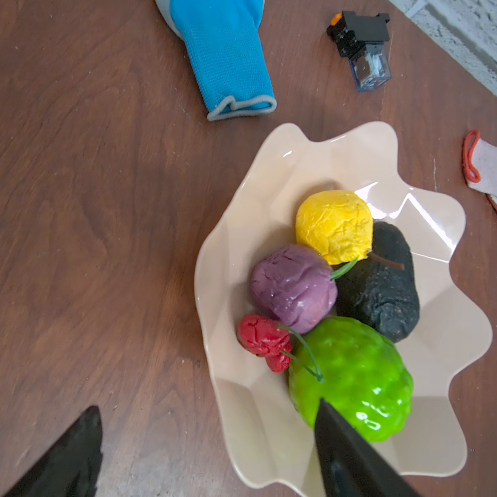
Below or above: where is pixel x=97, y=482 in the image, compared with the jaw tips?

Below.

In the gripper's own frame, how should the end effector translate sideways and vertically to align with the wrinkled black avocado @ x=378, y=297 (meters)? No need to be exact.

Right by 0.13 m and down by 0.03 m.

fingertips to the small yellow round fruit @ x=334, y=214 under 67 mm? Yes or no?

No.

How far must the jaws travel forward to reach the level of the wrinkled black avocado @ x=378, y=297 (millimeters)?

About 113 mm.

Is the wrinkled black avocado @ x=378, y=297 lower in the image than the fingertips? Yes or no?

No.

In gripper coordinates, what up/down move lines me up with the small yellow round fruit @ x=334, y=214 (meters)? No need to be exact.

Up by 0.02 m.

